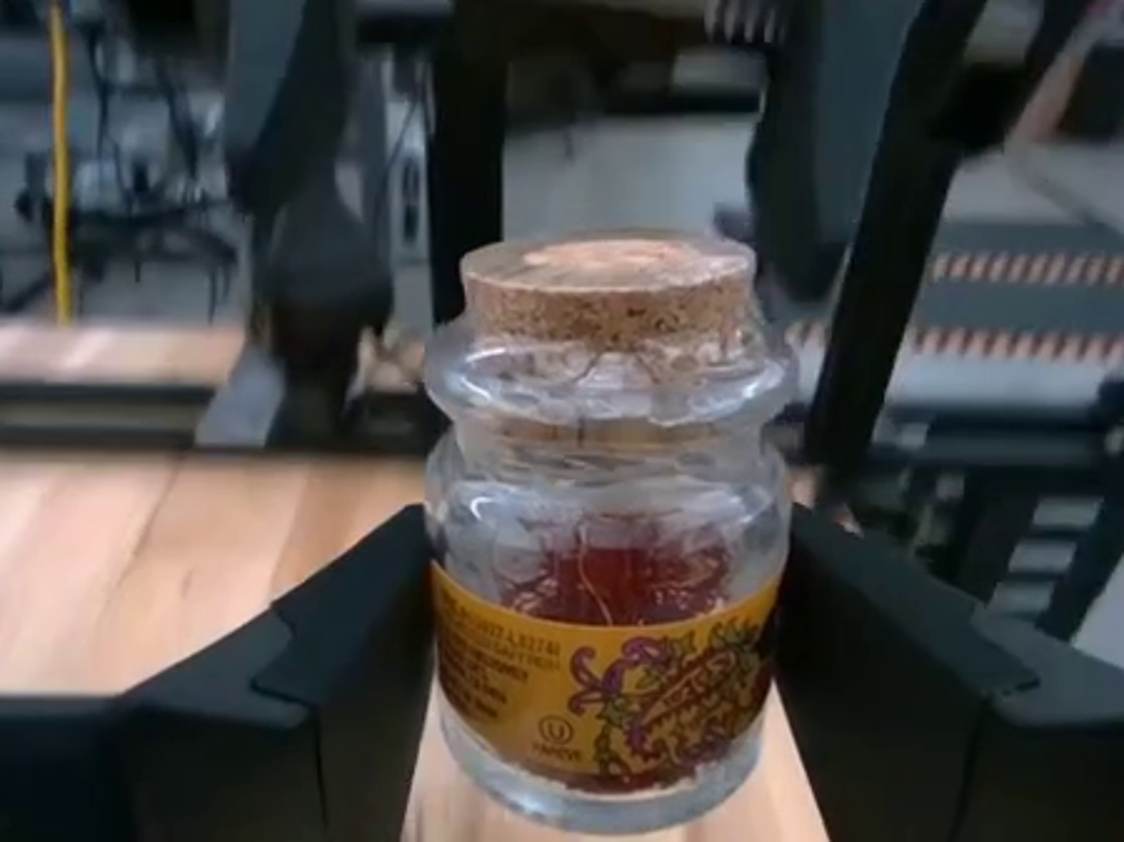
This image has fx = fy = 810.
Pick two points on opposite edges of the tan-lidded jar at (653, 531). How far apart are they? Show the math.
Actual size ≈ 3.6 cm
Opposite edges: (433, 536), (788, 529)
Apparent size = √((788 - 433)² + (536 - 529)²) = 355 px
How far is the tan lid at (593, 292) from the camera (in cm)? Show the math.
Actual size ≈ 2.7 cm
Opposite edges: (465, 292), (750, 292)
Apparent size = 750 - 465 = 285 px
Distance = focal length × actual size / apparent size = 810 × 2.7 / 285 = 7.7 cm
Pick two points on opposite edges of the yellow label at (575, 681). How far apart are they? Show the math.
Actual size ≈ 3.6 cm
Opposite edges: (438, 674), (767, 691)
Apparent size = √((767 - 438)² + (691 - 674)²) = 329 px
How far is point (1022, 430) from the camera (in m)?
0.597
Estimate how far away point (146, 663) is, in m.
0.427
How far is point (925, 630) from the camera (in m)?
0.067
